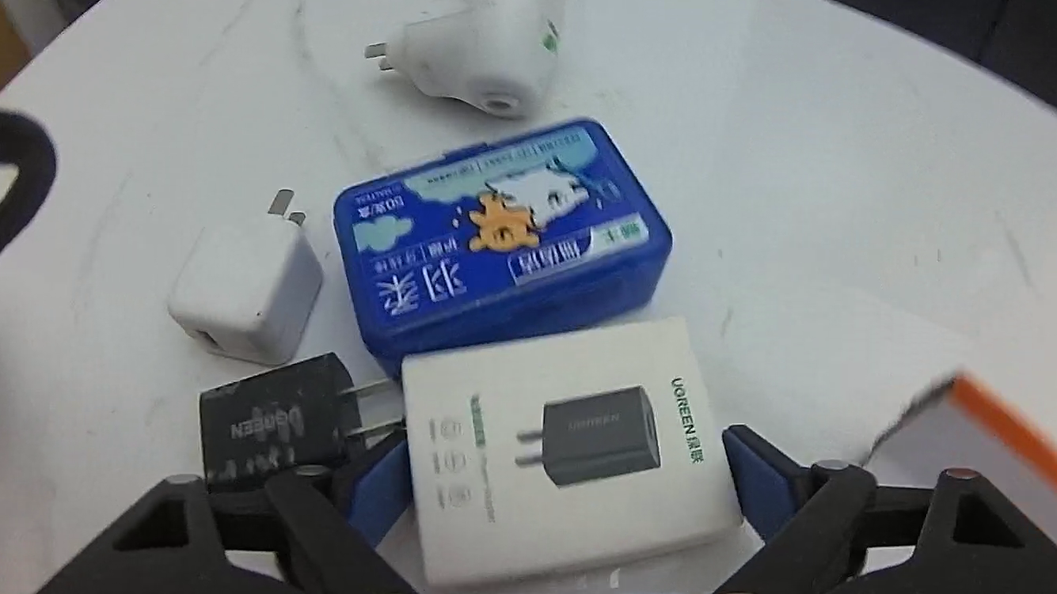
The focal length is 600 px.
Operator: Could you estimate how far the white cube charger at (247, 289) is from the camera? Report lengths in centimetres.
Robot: 15.8 centimetres
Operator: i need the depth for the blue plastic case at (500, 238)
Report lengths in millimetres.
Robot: 159 millimetres
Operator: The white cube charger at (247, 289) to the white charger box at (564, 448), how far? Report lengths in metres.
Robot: 0.104 metres
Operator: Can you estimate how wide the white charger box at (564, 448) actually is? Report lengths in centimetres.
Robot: 7.2 centimetres
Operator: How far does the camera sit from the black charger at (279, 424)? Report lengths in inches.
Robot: 5.6 inches
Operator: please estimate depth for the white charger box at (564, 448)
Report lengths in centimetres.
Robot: 13.0 centimetres
